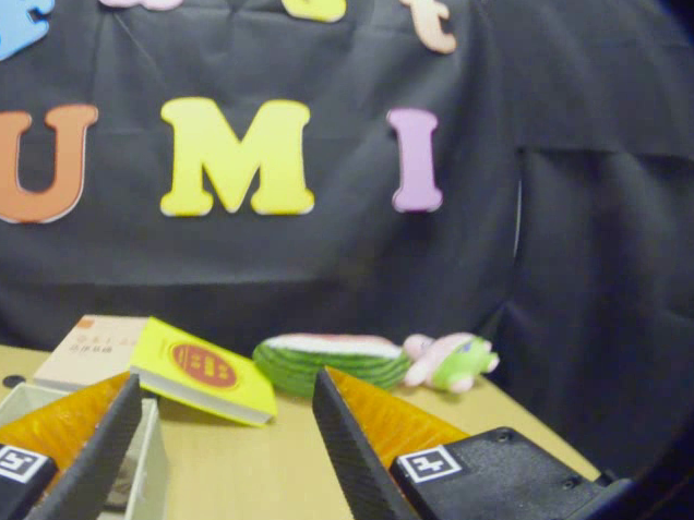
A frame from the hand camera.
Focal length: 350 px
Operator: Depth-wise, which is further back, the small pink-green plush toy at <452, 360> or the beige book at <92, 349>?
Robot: The small pink-green plush toy is the farther one.
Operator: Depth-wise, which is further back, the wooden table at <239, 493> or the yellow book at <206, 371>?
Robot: The yellow book is the farther one.
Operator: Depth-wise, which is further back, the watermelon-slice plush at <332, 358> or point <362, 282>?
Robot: Point <362, 282> is the farther one.
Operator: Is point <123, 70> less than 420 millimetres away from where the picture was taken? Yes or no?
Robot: no
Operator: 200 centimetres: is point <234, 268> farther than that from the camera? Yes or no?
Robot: no
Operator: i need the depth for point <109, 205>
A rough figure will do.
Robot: Around 63 centimetres.
